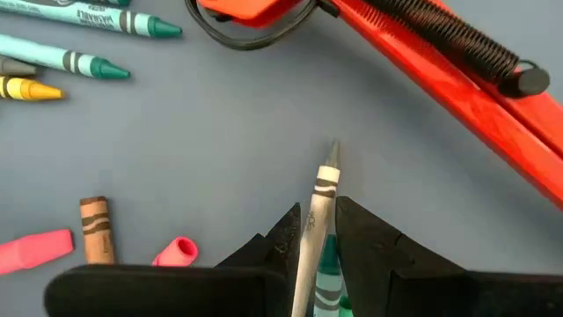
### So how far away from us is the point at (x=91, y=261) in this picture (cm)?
10.4

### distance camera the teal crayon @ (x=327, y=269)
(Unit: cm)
9.7

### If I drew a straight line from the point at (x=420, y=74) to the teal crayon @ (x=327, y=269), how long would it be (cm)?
7.1

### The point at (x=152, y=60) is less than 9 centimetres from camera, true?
No

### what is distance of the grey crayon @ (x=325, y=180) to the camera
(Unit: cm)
10.8

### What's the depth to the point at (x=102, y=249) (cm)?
10.5

